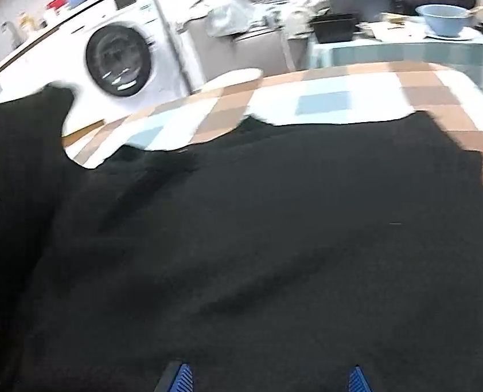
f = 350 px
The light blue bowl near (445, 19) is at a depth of 898 millimetres.
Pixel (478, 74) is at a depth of 914 millimetres.
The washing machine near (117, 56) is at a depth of 2082 millimetres.
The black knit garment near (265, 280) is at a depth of 192 millimetres.
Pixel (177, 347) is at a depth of 174 millimetres.
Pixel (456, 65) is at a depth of 927 millimetres.
